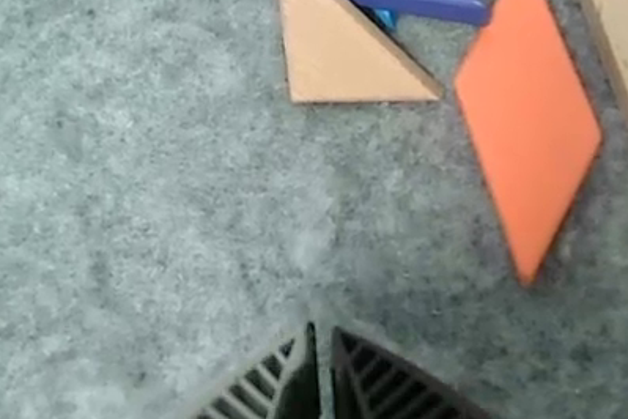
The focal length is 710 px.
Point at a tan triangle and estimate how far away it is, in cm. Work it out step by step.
Location: (337, 49)
Edges: (289, 91), (362, 13)
Apparent size = sqrt((362 - 289)^2 + (91 - 13)^2) = 107 px
Actual size ≈ 2.2 cm
Depth = focal length * actual size / apparent size = 710 * 2.2 / 107 = 14.6 cm
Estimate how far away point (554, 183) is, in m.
0.137
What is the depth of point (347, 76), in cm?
14.8
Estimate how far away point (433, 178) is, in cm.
14.9
